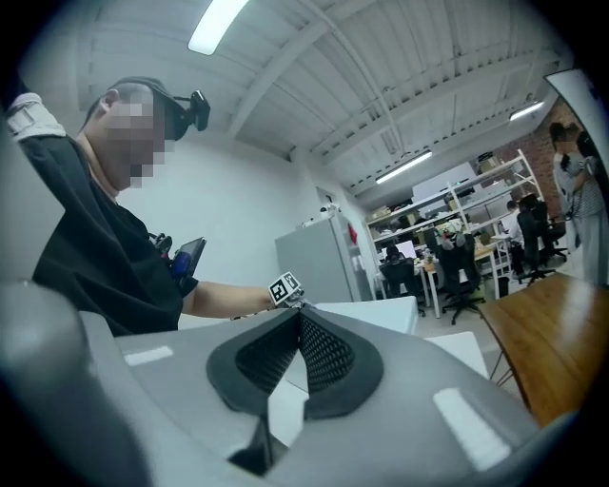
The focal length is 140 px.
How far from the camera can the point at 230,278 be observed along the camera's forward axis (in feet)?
2.92

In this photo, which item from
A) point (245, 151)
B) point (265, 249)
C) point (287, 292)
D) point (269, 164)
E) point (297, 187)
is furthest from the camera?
point (297, 187)

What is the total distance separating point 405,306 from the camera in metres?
0.35

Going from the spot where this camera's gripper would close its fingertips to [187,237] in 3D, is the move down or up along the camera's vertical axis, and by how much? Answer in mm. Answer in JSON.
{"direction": "up", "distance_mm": 66}

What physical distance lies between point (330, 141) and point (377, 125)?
0.69 metres

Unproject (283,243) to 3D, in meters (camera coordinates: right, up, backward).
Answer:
(-0.163, -0.035, -1.070)

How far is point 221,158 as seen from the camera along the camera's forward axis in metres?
1.11

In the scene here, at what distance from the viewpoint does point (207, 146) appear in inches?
40.91

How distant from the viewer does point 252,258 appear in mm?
1054

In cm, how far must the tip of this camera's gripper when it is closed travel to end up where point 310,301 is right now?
89.4

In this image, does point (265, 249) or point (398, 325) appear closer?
point (398, 325)

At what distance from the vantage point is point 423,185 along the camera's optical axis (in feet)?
11.38

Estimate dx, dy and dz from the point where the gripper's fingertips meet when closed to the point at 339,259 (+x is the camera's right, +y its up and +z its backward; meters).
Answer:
(0.211, -0.065, -0.733)

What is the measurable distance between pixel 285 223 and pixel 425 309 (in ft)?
8.01

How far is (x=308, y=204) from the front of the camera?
1639 millimetres

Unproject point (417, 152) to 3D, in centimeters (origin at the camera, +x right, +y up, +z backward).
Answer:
(237.3, 183.3, -231.5)

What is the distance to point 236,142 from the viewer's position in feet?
4.24

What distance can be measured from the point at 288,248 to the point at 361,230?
7.487 feet

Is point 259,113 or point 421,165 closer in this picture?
point 259,113

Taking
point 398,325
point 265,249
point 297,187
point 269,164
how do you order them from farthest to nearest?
point 297,187
point 269,164
point 265,249
point 398,325

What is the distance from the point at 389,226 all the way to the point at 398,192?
3.030 feet

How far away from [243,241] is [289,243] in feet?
1.18

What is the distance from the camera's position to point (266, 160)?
5.059 feet

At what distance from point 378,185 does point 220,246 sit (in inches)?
143.37

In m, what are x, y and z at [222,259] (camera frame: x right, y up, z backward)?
(-0.557, -0.134, -0.892)

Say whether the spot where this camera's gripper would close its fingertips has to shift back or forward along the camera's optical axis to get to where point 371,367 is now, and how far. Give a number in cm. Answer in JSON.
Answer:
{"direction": "back", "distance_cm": 5.6}

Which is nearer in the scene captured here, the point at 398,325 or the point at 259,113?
the point at 398,325
